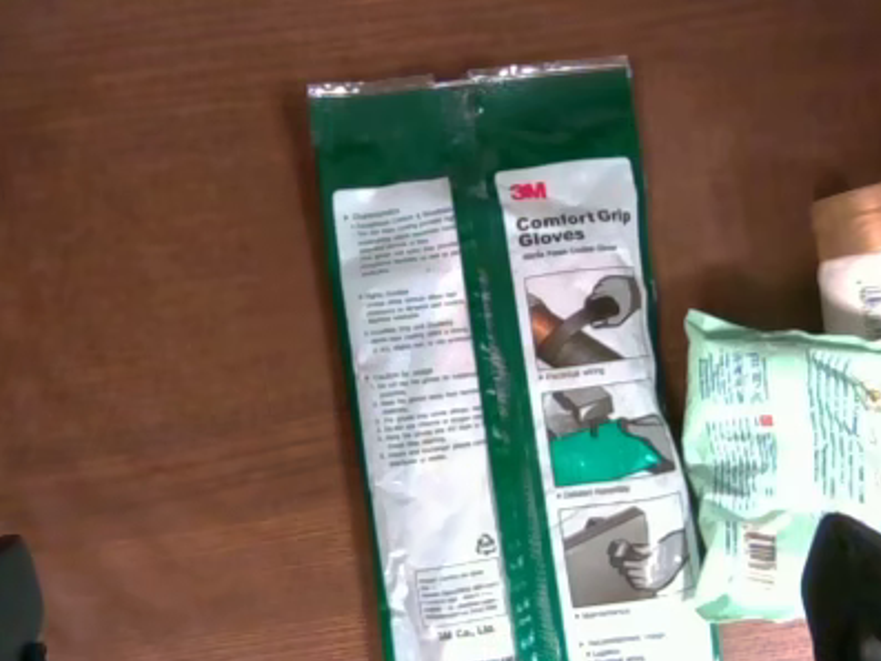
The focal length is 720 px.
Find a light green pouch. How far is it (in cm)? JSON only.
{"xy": [791, 393], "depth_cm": 27.3}
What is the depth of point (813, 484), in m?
0.277
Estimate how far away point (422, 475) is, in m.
0.291
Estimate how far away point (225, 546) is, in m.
0.299
